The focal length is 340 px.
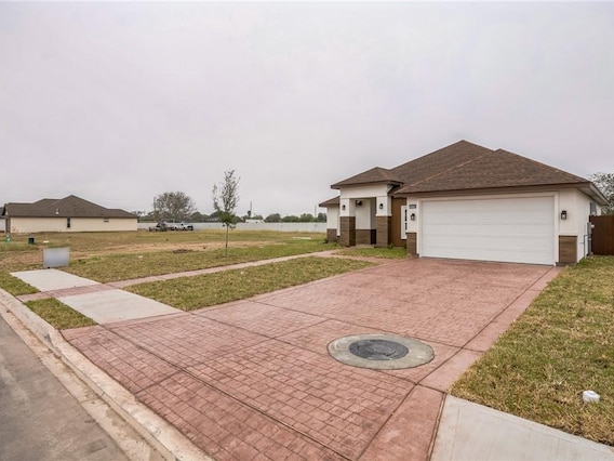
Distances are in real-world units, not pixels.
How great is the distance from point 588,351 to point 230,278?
8.55m

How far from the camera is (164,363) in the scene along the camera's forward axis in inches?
170

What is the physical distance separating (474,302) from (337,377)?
4.70 meters

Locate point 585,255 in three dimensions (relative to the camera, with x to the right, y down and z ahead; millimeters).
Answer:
(11988, 1103, 14436)

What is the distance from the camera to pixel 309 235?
41.2 metres

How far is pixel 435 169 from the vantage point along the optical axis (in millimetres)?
19765

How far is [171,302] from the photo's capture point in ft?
25.0

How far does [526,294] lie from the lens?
782cm

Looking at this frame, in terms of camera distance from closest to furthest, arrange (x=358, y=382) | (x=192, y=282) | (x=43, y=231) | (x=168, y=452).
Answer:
1. (x=168, y=452)
2. (x=358, y=382)
3. (x=192, y=282)
4. (x=43, y=231)

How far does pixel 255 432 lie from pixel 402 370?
1.94 meters

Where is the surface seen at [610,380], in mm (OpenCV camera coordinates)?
(3191, 1577, 3525)

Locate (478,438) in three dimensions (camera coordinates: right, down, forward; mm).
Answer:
(1352, 1642, 2648)

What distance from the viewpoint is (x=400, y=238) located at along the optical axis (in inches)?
747

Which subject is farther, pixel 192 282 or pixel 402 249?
pixel 402 249

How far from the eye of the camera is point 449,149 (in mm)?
21662

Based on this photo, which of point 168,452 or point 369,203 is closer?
point 168,452

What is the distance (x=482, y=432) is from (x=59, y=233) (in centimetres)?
5763

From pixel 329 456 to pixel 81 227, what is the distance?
60.5 metres

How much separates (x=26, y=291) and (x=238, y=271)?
5.84 metres

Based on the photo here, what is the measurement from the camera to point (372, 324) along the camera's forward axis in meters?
5.84

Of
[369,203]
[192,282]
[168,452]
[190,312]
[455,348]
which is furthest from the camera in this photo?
[369,203]

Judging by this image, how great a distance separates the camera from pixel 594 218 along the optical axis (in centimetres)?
1558

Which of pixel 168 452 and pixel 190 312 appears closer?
pixel 168 452
